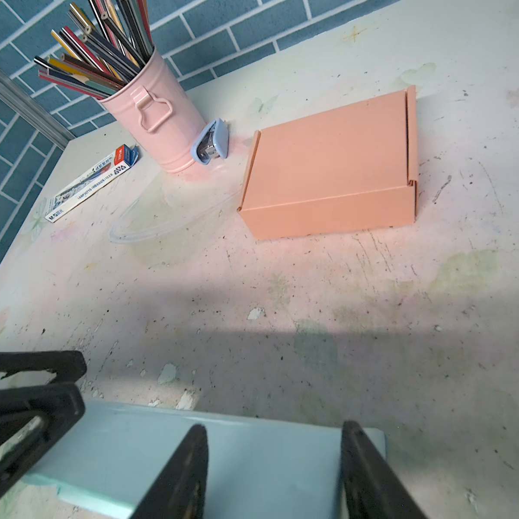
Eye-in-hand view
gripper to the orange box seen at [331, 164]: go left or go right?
Right.
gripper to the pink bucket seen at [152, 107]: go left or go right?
Left.
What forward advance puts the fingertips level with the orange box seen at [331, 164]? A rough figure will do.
0.20 m.
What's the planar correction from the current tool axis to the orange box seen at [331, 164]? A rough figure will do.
0.05 m to the right and 0.05 m up.
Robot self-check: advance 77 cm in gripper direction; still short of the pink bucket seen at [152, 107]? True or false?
False.
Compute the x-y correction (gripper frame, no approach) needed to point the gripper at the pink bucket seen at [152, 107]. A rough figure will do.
0.14 m to the left and 0.09 m up.
